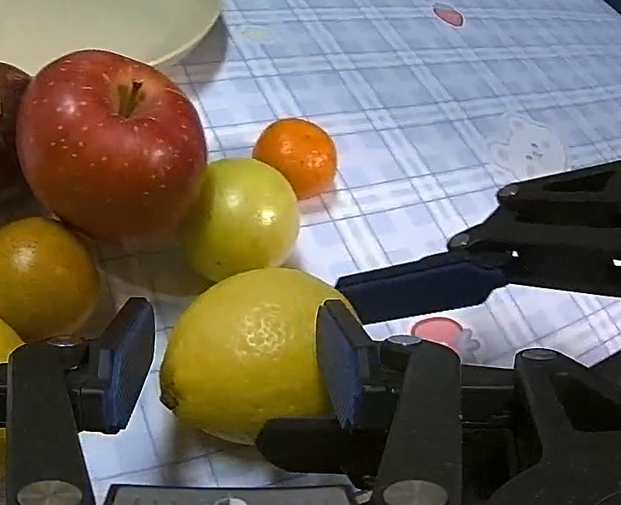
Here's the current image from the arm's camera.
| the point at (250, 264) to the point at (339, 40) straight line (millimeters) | 202 |
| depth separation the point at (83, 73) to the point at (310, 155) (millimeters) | 80 |
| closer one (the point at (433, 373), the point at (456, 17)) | point at (433, 373) |
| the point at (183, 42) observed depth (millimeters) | 311 |
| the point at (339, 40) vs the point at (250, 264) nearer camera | point at (250, 264) |
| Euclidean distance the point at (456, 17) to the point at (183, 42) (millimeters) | 220 |
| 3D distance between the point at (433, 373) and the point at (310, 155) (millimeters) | 175 |
